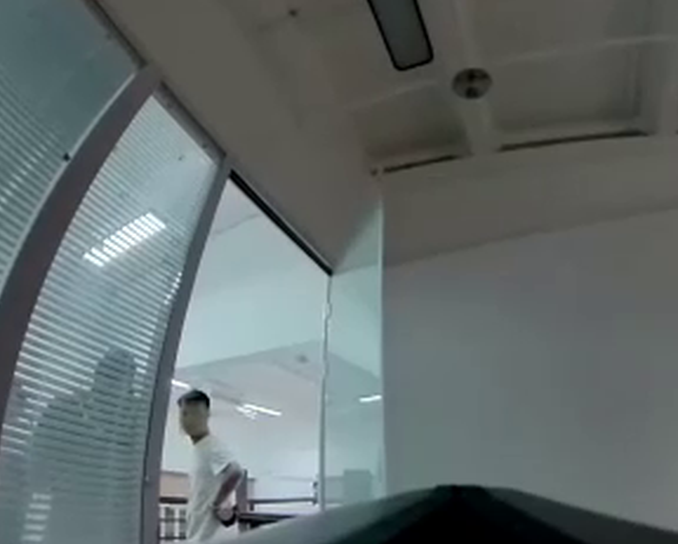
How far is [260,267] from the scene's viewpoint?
153.0cm

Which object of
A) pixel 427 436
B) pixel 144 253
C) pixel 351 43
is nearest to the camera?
pixel 144 253

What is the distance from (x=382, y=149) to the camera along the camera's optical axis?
2.463 m

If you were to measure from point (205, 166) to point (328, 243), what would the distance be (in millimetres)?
752

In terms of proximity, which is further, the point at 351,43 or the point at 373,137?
the point at 373,137

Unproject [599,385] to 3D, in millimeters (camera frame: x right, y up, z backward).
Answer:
(1063, -476, -1162)

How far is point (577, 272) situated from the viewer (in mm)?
1435

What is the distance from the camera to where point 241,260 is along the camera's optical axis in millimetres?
1451

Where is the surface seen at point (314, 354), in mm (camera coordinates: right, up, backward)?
(-121, -373, -1656)

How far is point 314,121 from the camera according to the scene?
1864 millimetres

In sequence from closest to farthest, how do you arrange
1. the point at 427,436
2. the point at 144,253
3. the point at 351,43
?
the point at 144,253 < the point at 427,436 < the point at 351,43

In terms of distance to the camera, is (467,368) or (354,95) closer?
(467,368)

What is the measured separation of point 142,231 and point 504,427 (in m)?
1.484

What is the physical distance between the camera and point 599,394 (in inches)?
45.12

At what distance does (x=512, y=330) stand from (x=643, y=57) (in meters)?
1.839

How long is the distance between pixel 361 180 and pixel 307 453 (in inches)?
63.97

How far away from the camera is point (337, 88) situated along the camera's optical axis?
2.090 metres

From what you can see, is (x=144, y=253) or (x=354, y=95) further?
(x=354, y=95)

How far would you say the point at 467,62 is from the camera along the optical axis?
175.9 cm

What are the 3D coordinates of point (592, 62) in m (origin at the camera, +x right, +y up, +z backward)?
(1.365, 1.312, -1.593)

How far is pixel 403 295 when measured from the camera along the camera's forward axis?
190.9cm

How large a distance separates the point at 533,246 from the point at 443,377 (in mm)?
830

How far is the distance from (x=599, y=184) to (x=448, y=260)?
1.031m
